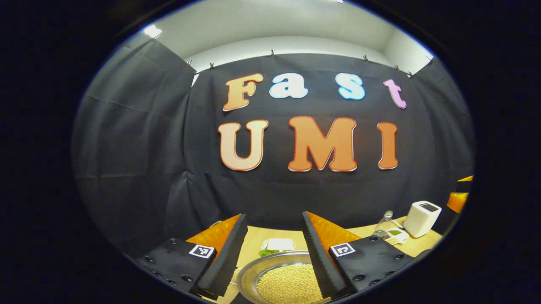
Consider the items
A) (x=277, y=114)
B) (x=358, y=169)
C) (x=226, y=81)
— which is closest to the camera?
(x=358, y=169)

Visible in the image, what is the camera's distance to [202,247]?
62mm

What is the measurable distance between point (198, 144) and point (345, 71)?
3.767ft

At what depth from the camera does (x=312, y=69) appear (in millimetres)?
713

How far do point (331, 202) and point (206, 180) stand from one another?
0.774 meters

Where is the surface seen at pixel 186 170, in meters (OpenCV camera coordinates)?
(-0.558, 0.127, 0.773)

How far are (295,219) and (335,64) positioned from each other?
1180 millimetres

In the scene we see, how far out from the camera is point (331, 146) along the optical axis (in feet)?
2.131

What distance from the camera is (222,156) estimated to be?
2.547 feet

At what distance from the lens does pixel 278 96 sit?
29.13 inches

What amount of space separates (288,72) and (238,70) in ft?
1.345

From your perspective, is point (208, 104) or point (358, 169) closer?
point (358, 169)

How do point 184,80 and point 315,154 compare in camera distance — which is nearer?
point 315,154

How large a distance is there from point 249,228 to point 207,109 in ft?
2.974

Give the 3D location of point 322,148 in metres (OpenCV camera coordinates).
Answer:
(0.269, -0.028, 0.663)

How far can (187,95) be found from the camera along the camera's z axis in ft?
2.764

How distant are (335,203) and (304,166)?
28.9 cm

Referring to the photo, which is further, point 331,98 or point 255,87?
point 255,87

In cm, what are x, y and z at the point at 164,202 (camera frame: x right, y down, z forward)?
(-62.0, 32.2, 56.0)

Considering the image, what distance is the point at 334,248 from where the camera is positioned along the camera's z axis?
6.1 centimetres

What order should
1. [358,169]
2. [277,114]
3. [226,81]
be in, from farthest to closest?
[226,81], [277,114], [358,169]

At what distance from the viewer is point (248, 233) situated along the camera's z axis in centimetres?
57.2

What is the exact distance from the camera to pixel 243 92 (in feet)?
2.629
